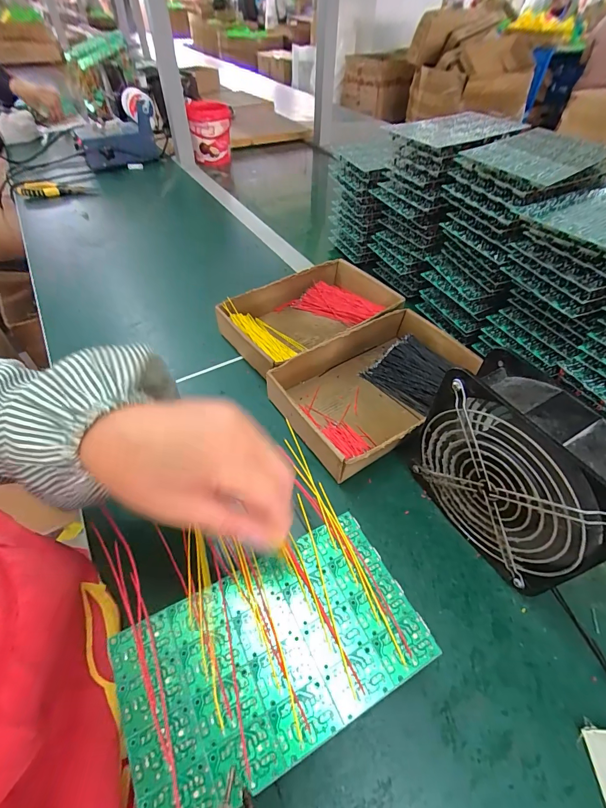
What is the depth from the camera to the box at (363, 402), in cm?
43.3
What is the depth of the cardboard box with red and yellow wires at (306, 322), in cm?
51.7
